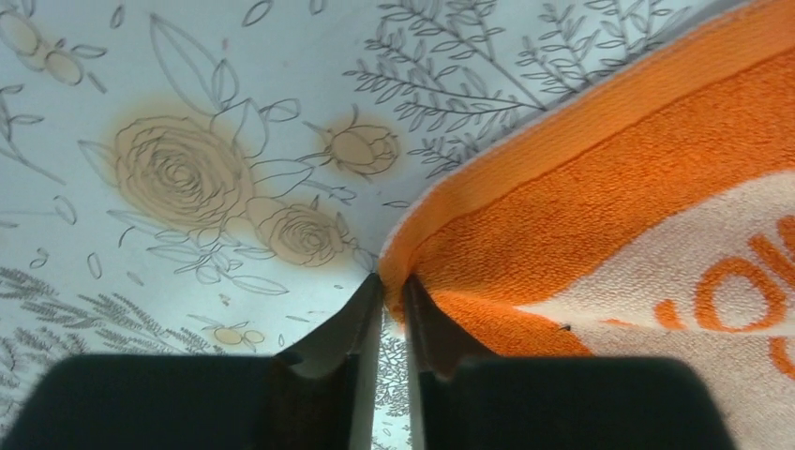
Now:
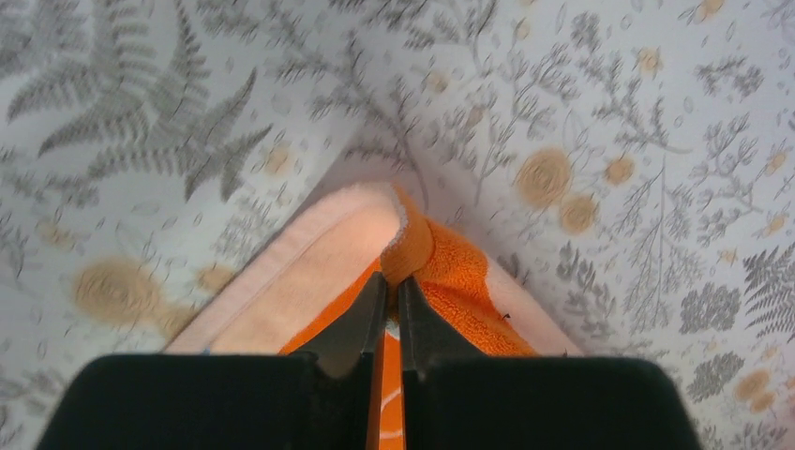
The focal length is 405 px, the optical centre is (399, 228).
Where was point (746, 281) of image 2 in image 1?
out of view
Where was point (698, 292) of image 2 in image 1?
out of view
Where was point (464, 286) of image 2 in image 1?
moved
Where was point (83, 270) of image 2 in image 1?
[114, 133]
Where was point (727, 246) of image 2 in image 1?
out of view
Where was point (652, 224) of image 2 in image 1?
out of view
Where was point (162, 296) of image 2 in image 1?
[260, 186]
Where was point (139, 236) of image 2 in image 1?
[197, 54]
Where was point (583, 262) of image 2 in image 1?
out of view
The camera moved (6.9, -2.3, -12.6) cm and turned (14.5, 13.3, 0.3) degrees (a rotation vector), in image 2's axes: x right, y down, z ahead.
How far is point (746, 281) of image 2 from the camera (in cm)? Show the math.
In image 1: out of view, so can't triangulate
Depth by eye ≈ 34.2 cm
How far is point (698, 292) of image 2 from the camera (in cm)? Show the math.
In image 1: out of view, so can't triangulate
Depth by eye ≈ 33.5 cm
